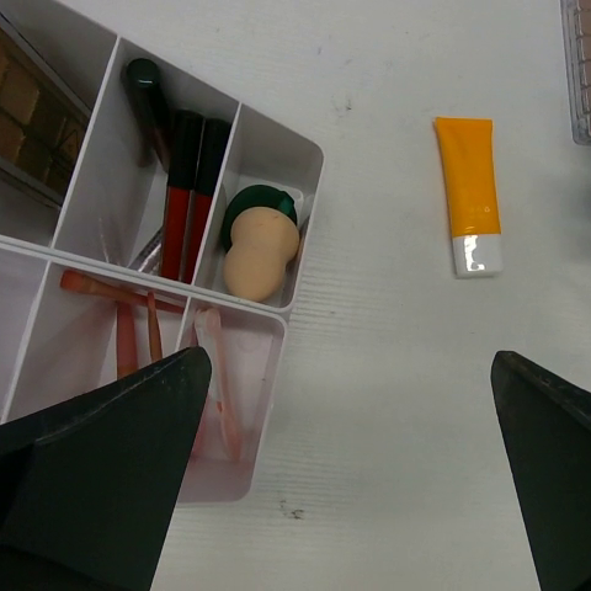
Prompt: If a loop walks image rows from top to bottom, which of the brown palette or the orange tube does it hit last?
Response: The orange tube

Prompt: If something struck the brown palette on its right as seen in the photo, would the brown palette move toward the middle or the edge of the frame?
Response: The edge

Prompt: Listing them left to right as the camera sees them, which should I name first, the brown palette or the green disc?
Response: The brown palette

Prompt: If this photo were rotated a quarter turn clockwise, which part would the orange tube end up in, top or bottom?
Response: Bottom

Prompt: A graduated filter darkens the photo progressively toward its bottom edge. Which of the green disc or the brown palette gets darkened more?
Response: The green disc

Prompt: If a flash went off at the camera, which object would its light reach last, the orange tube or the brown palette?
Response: The orange tube

